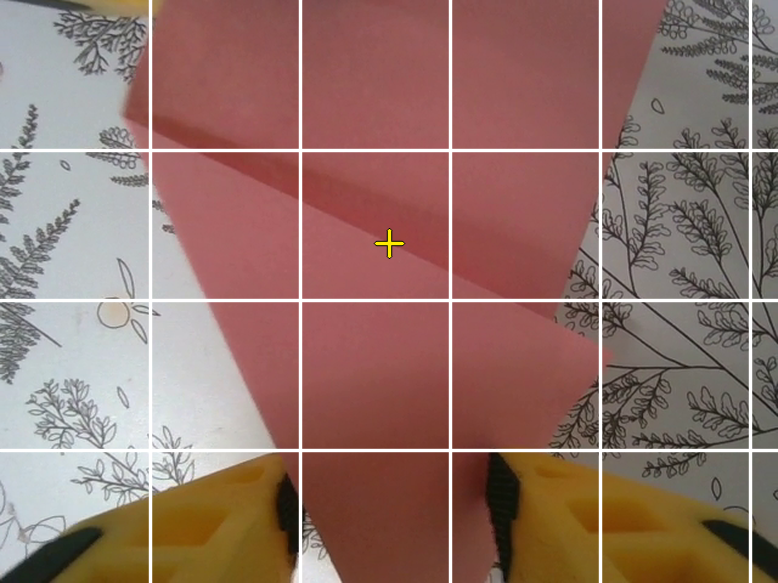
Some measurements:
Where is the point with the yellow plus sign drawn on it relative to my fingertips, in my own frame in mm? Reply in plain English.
The fingertips need to go 2 millimeters left, 38 millimeters up and 27 millimeters forward.

